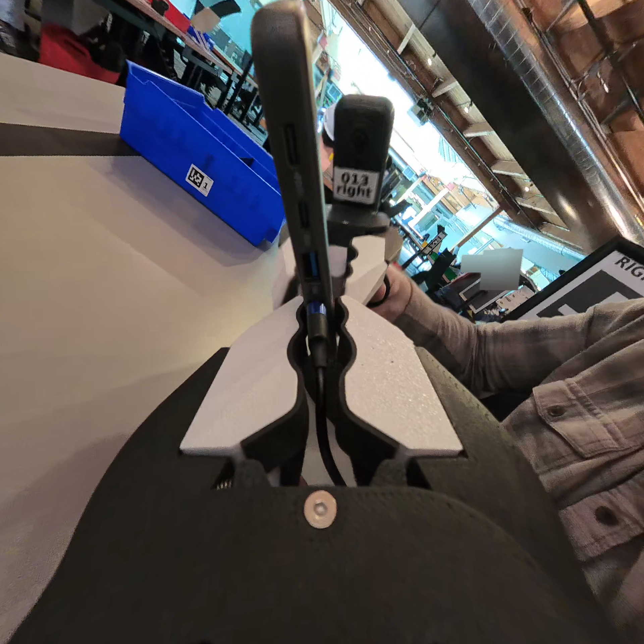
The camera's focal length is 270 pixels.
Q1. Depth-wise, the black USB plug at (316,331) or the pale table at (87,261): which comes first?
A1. the black USB plug

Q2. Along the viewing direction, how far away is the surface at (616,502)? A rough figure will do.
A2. roughly 8 inches

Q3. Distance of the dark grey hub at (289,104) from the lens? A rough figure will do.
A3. roughly 2 inches

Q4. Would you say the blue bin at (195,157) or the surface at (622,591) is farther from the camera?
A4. the blue bin at (195,157)

